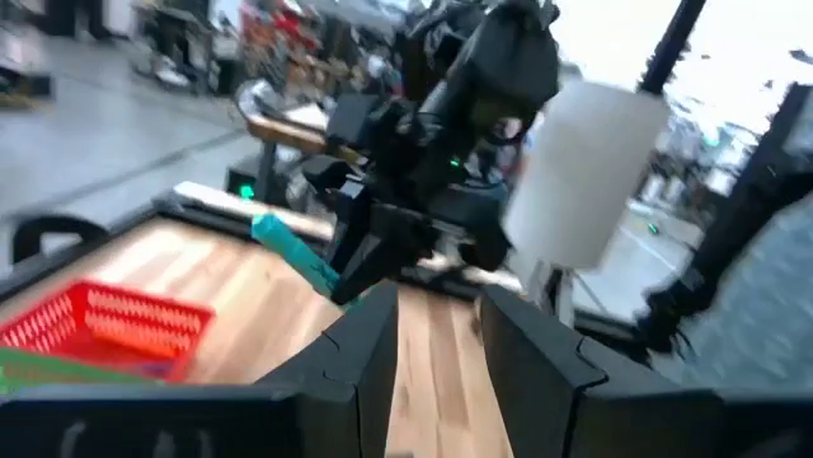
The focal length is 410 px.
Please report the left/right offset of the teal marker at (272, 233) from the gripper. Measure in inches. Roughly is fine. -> Looks like 4 inches left.
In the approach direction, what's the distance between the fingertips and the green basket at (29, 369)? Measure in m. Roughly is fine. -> Approximately 0.18 metres.
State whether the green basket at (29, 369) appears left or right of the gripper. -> It's left for the green basket at (29, 369).
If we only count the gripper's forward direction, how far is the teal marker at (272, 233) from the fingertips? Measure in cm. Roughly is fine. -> That'd be 14 centimetres.
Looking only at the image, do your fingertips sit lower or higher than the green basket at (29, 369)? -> In the image, the fingertips appear higher than the green basket at (29, 369).
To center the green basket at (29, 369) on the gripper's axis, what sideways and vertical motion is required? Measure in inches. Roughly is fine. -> Go 13 inches left and 7 inches down.
